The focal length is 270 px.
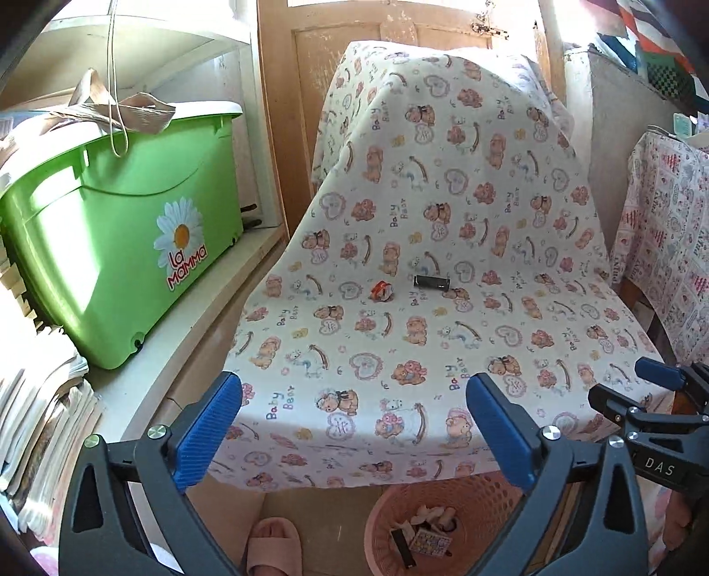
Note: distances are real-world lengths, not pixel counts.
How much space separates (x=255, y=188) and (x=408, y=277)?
0.361 meters

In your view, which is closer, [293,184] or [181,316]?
[181,316]

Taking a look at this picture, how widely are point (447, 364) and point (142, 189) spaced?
0.389 meters

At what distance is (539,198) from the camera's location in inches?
12.01

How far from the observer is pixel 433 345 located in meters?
0.274

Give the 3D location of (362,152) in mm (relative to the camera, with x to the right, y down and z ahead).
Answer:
(12, -172, 294)

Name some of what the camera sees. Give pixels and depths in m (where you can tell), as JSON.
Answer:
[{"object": "green lidded tub", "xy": [124, 230], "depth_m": 0.216}, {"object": "pink perforated basket", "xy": [483, 496], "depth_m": 0.335}, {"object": "small crumpled red-and-white wrapper", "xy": [382, 291], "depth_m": 0.341}, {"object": "bear-print cloth", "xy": [443, 221], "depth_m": 0.338}, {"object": "pink slipper", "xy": [272, 549]}, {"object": "dark cylinder", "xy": [431, 282], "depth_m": 0.354}]

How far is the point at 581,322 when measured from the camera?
0.875ft

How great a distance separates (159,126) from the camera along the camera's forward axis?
17.9 cm

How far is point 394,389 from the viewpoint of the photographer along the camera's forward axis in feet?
0.769

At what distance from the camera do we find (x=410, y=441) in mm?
194

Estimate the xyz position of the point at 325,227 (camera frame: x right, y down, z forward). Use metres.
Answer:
(-0.033, -0.084, 0.331)

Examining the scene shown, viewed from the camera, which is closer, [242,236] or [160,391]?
[160,391]

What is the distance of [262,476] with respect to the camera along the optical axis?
28.2 centimetres

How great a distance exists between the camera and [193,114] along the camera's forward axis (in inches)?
10.21

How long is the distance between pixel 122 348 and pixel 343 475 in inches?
11.91

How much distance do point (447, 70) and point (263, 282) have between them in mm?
387

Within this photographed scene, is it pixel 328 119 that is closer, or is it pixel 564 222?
pixel 564 222
